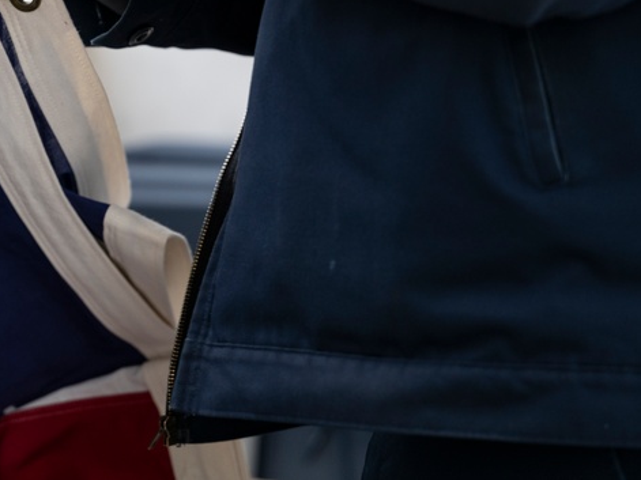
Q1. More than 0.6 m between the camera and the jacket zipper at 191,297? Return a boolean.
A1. true

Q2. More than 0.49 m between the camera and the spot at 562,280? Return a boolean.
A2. true

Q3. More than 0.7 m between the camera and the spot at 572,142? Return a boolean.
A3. true

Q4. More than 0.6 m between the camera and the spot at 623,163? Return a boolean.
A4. true

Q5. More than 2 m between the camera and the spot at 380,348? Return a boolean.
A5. false

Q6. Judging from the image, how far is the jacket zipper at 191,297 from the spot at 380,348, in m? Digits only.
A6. 0.138

